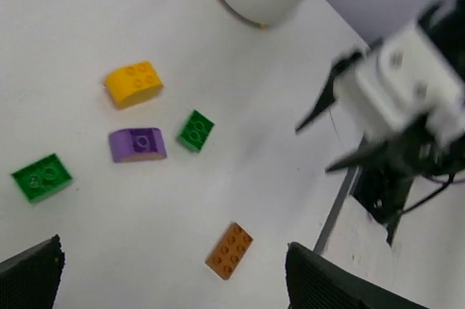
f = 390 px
The yellow brick at pixel (134, 84) sits, compared with the orange-brown lego at pixel (226, 256), to the left in the photo.
The orange-brown lego at pixel (226, 256), as compared with the purple brick at pixel (132, 144), is found further to the right in the image.
In image terms, the vertical direction the purple brick at pixel (132, 144) must move to reach the orange-brown lego at pixel (226, 256) is down.
